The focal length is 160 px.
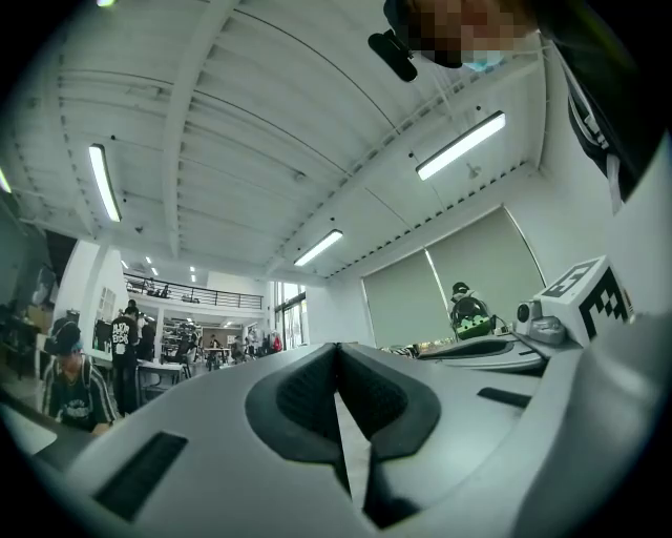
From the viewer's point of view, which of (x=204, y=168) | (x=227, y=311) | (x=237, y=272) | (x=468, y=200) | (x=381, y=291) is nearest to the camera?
(x=204, y=168)

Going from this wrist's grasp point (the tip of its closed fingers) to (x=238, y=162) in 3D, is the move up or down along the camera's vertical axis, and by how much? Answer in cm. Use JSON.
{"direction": "up", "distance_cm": 125.5}

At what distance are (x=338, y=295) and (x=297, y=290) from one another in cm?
165.3

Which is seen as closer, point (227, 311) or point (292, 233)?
point (292, 233)

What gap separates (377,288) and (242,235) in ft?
10.90

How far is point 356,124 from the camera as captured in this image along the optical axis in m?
1.33

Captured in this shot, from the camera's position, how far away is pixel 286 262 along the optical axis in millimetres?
3814

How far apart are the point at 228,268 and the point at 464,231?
523.2 centimetres

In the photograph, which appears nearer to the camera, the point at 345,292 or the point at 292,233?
the point at 292,233

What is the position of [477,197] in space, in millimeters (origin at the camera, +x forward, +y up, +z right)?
(2415, 1412, 2858)

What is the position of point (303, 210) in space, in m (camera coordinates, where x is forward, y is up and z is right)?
(2.381, 0.882, -0.488)

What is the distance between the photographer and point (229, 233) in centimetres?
251.2

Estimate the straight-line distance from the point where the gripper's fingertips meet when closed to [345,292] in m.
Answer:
4.47

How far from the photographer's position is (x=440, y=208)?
108.83 inches

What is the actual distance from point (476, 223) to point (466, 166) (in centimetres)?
132.3

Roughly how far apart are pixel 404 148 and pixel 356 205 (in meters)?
1.11

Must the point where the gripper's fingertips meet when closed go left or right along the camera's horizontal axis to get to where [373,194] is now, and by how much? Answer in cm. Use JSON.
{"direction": "right", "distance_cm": 57.6}

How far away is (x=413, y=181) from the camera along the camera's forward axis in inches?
82.99

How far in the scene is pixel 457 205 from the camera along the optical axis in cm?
271.4

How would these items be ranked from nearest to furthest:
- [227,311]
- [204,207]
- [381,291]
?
[204,207] < [381,291] < [227,311]

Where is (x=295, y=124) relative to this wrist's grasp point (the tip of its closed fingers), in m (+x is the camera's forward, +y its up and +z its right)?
(1.136, 1.476, -0.403)

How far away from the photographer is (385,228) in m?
3.16

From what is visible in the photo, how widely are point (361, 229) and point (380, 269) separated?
55.28 inches

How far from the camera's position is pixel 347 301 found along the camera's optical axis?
14.646ft

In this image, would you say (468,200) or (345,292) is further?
(345,292)

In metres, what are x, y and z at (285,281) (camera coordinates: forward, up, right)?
(4.150, -0.379, -1.347)

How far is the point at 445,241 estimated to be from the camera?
305.0 centimetres
